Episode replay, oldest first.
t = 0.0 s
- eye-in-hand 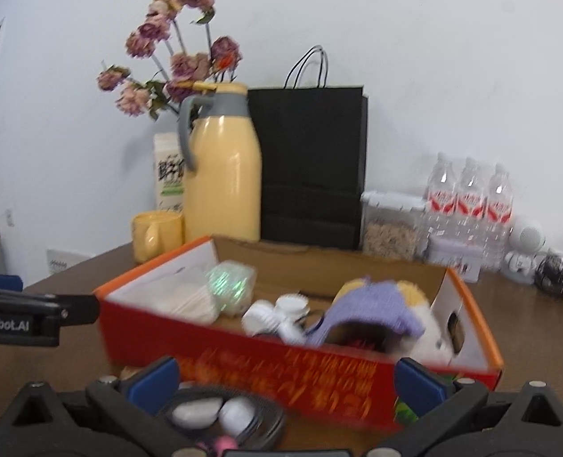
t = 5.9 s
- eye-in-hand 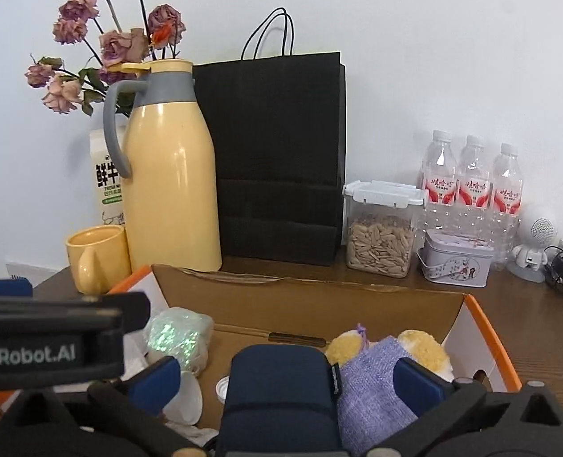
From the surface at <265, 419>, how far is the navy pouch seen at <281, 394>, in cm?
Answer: about 2.1 centimeters
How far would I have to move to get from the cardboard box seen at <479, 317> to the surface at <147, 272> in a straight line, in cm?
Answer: about 32.1 centimeters
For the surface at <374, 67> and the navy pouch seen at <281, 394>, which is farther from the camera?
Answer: the surface at <374, 67>
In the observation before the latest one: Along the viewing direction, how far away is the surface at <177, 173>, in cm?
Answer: about 66.5 centimeters
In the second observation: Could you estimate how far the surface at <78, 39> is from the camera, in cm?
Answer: about 45.7 centimeters
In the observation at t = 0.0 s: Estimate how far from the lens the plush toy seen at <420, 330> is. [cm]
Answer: about 24.3 centimeters
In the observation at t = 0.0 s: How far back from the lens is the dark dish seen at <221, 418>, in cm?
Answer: about 20.4 centimeters
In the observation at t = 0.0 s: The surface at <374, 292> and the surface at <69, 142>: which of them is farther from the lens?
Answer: the surface at <69, 142>
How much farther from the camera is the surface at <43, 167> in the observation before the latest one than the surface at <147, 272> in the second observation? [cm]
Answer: 75.6 centimeters
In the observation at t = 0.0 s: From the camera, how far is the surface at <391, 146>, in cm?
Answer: about 66.7 centimeters
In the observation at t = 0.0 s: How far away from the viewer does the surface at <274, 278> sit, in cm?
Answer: about 44.8 centimeters
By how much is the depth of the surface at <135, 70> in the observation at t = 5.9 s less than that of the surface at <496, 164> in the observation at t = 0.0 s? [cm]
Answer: 21.4 centimeters
